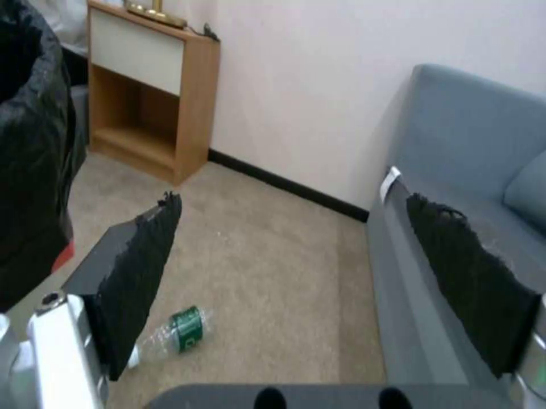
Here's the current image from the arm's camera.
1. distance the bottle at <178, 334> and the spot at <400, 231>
58.3 centimetres
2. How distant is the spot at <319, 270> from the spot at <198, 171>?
65.8 centimetres
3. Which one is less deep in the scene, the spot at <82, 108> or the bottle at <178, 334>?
The bottle at <178, 334>
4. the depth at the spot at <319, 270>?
93.5 centimetres
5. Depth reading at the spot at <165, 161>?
110.4 centimetres
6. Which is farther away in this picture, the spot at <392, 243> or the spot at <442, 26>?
The spot at <442, 26>
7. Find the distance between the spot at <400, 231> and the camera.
74.7 centimetres
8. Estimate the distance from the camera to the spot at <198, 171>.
126.7 centimetres
